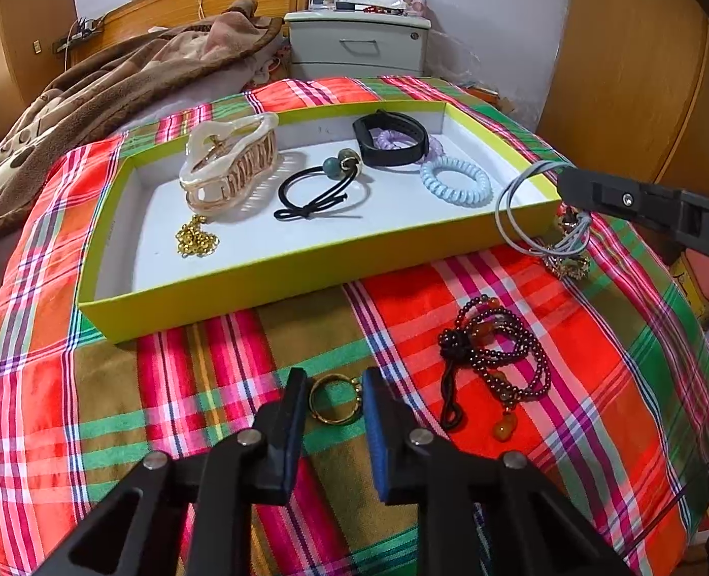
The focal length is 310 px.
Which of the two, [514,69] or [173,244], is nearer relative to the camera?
[173,244]

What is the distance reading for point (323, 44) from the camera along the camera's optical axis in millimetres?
687

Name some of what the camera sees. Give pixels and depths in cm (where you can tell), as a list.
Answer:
- blue spiral tie [457,184]
- sparkly bracelet [566,265]
- black beaded hair tie [323,197]
- tray [287,265]: 12.5 cm
- gold chain [197,240]
- dark beaded bracelet [495,359]

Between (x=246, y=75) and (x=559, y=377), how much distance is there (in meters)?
0.792

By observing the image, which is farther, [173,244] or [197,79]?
[197,79]

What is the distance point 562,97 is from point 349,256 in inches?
53.76

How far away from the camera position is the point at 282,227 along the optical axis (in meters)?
0.173

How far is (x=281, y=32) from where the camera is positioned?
68.2cm

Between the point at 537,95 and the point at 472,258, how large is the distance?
1.421 m

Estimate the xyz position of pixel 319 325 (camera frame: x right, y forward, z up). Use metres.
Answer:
(-0.016, 0.142, -0.017)

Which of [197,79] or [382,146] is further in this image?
[197,79]

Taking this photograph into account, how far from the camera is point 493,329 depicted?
143 mm

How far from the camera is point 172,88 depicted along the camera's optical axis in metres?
0.410

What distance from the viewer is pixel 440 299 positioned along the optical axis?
0.154m

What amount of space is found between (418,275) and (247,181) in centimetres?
12.2

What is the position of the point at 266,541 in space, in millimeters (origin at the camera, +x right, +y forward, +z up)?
(-31, 84, -95)

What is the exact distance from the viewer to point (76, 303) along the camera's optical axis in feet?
0.318

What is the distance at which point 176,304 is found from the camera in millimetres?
119
